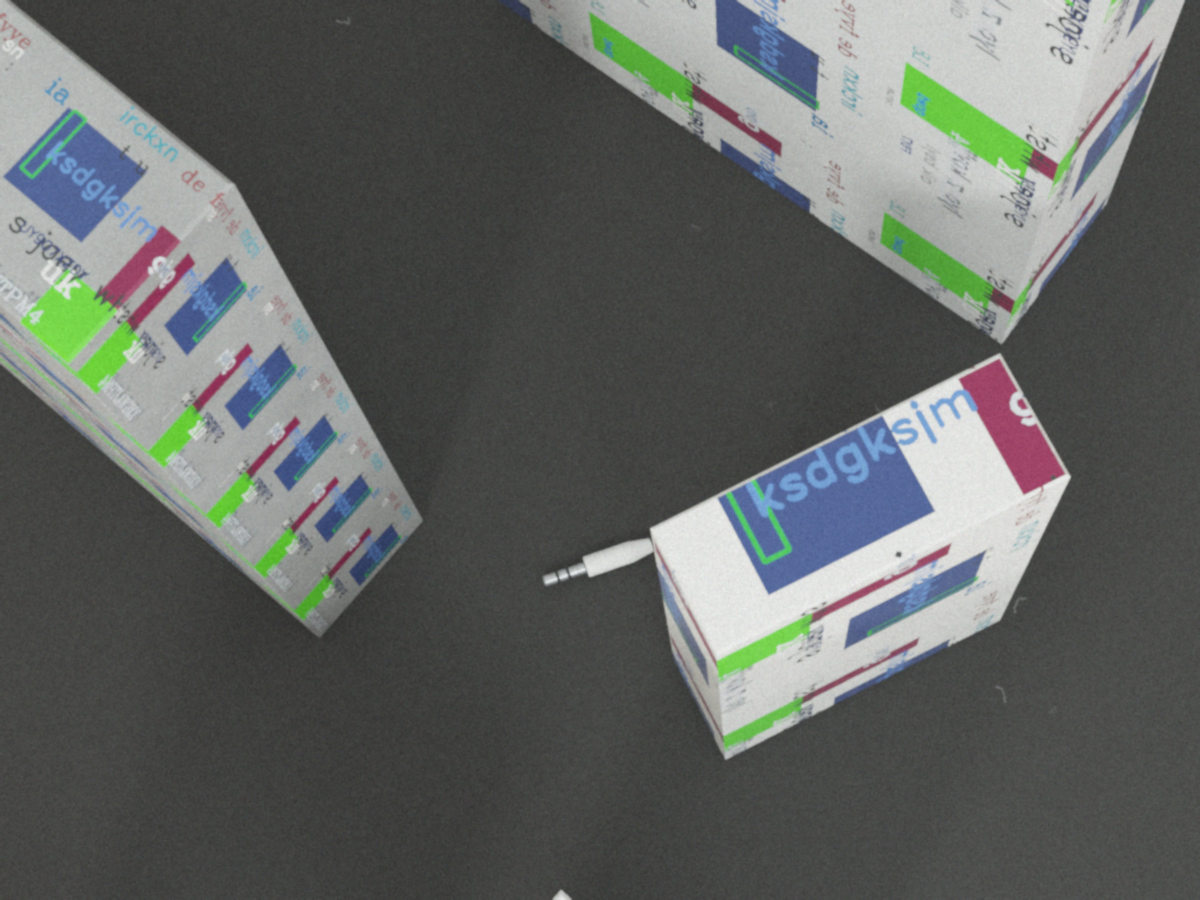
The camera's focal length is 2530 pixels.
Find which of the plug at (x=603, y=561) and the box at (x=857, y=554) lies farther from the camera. The plug.
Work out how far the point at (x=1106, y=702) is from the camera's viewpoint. Around 767 millimetres.
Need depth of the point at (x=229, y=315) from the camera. Around 551 millimetres.
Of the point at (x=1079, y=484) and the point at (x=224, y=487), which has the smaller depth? The point at (x=224, y=487).
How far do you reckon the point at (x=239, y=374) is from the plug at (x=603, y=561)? Around 224 millimetres.
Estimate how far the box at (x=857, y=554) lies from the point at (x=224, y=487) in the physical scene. Around 156 millimetres.
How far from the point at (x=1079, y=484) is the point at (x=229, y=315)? Around 330 millimetres.
